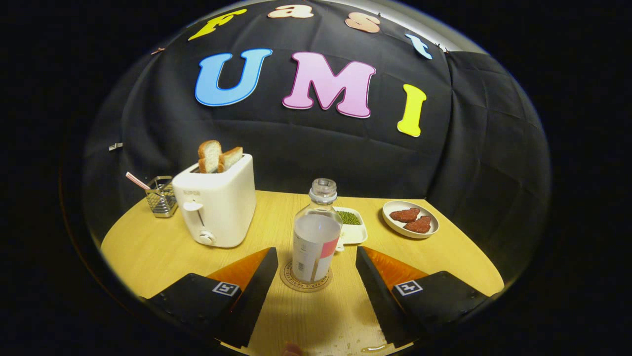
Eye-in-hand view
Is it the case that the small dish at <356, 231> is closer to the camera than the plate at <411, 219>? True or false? True.
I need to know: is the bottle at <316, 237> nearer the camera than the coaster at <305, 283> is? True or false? True.
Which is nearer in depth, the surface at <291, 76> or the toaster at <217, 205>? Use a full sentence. Measured from the camera, the closer of the surface at <291, 76> and the toaster at <217, 205> is the toaster at <217, 205>.
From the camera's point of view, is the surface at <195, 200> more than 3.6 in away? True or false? True.
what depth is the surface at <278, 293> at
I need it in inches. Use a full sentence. The surface at <278, 293> lies at roughly 7.5 in from the camera.
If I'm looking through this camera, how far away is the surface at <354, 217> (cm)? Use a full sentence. The camera is separated from the surface at <354, 217> by 44.0 cm.
